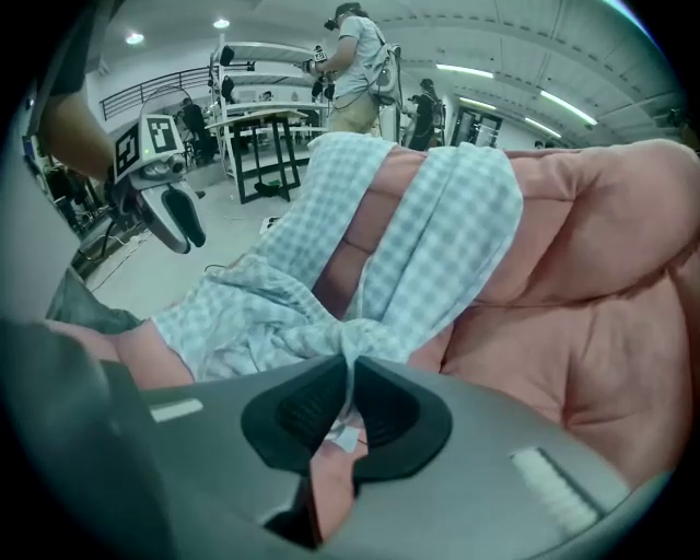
Between the spot at pixel (338, 271) and the garment at (438, 230), the one that comes first in depth is the garment at (438, 230).
In this image, the depth of the spot at pixel (417, 338) is roughly seventeen centimetres.
Seen from the camera, of the spot at pixel (270, 164) and the spot at pixel (368, 378) the further one is the spot at pixel (270, 164).
Seen from the camera, the spot at pixel (248, 236) lies at a depth of ninety-nine centimetres.
For the spot at pixel (469, 148) versus the spot at pixel (265, 193), the deeper object is the spot at pixel (265, 193).
distance from the garment at (438, 230) to the spot at pixel (265, 193) is roughly one hundred seventy-eight centimetres
The distance separating the spot at pixel (368, 378) and the spot at pixel (469, 148) is roughly twenty-nine centimetres.
